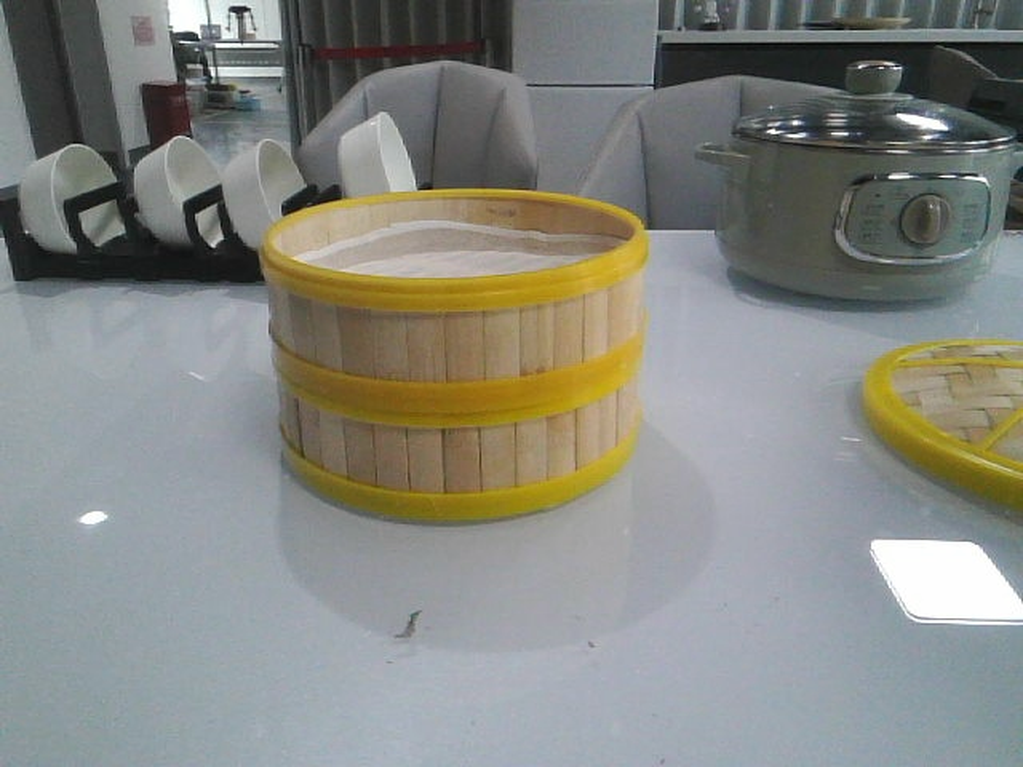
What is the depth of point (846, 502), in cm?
42.1
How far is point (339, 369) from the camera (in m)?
0.38
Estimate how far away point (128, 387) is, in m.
0.56
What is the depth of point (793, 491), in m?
0.43
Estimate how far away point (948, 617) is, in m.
0.34
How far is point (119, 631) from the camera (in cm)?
33.4
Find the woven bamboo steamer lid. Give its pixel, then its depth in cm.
(958, 403), 45.9 cm
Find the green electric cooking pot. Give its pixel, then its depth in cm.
(844, 222), 64.2 cm
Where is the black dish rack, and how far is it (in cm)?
(104, 245), 84.1 cm
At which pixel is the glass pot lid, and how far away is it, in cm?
(873, 109), 69.8 cm
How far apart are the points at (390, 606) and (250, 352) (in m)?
0.33
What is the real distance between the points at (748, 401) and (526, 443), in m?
0.21
